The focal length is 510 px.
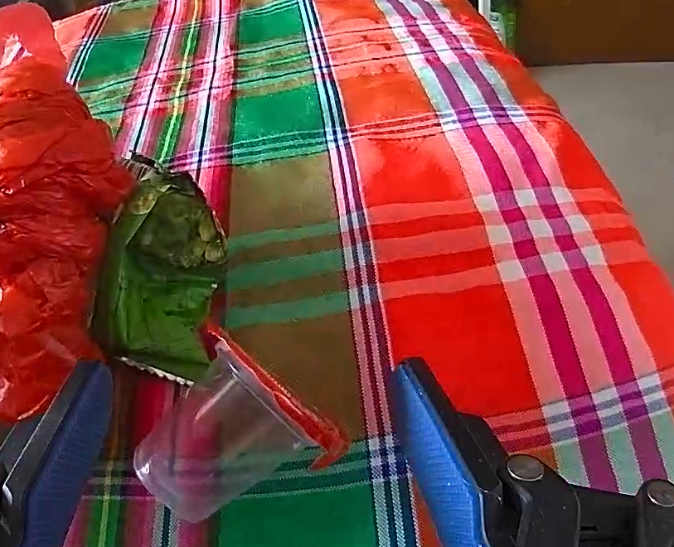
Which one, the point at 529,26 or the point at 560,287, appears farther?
the point at 529,26

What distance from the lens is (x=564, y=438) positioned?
0.423 feet

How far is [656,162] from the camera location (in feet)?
3.038

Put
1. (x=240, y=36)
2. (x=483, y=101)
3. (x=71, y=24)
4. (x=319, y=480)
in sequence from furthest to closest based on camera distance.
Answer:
(x=71, y=24) → (x=240, y=36) → (x=483, y=101) → (x=319, y=480)

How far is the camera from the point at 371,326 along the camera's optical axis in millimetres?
157

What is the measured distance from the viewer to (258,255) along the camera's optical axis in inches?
7.04

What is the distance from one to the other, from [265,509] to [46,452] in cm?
6.7

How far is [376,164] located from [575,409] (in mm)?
119

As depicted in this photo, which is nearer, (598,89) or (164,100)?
(164,100)

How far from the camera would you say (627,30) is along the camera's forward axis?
1066mm

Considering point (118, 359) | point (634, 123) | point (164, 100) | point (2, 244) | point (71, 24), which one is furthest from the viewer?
point (634, 123)

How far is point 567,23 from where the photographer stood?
1.052 meters

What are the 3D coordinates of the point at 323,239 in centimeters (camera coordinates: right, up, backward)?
(-0.5, 1.2, -18.0)

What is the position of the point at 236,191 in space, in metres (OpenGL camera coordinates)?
(-0.040, 0.033, -0.201)

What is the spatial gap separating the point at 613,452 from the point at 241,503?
0.105 metres

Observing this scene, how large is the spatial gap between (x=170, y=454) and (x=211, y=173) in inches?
5.13

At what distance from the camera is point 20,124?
0.359 ft

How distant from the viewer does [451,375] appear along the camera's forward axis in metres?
0.144

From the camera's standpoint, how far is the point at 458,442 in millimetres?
88

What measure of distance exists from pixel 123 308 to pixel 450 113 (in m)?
0.162

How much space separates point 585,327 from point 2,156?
0.573 ft

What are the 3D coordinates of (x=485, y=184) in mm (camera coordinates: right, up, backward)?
(58, 33, -189)

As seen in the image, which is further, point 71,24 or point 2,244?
point 71,24
